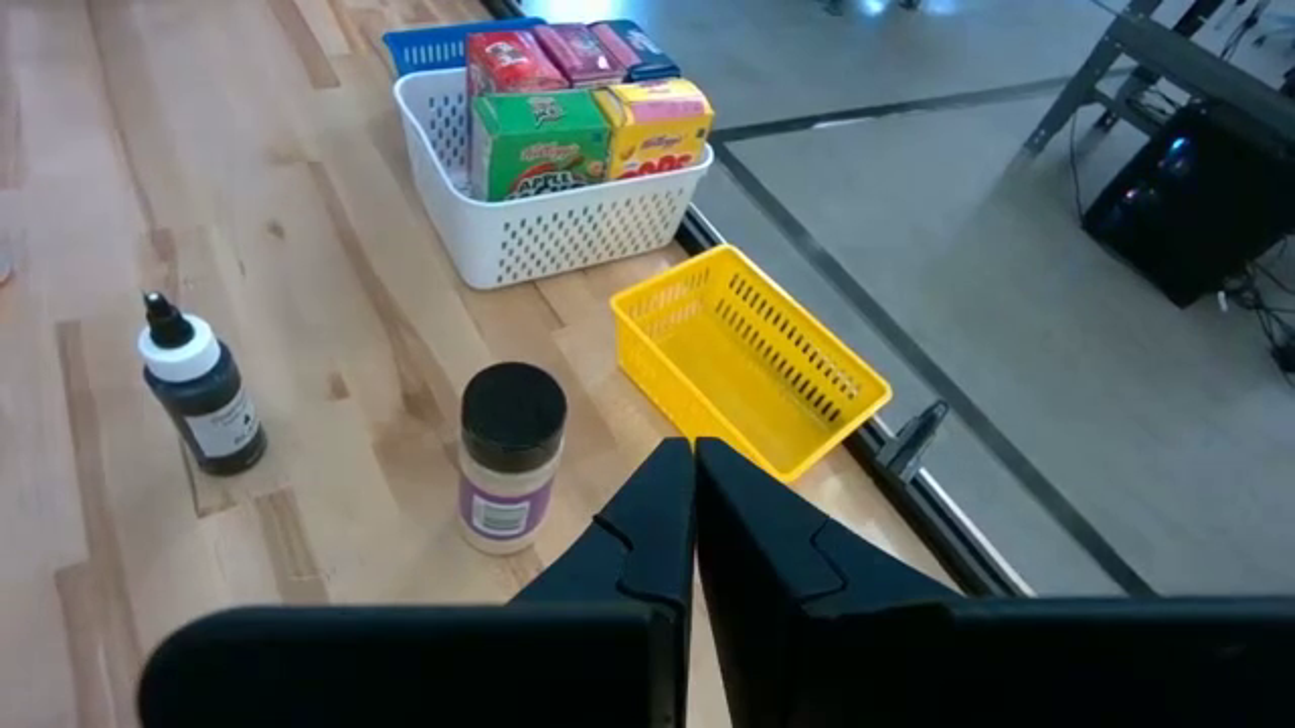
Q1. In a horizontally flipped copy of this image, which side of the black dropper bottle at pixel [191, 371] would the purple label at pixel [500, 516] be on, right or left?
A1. left

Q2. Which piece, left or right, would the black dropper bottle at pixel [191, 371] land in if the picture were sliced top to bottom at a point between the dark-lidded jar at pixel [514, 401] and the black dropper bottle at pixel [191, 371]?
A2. left

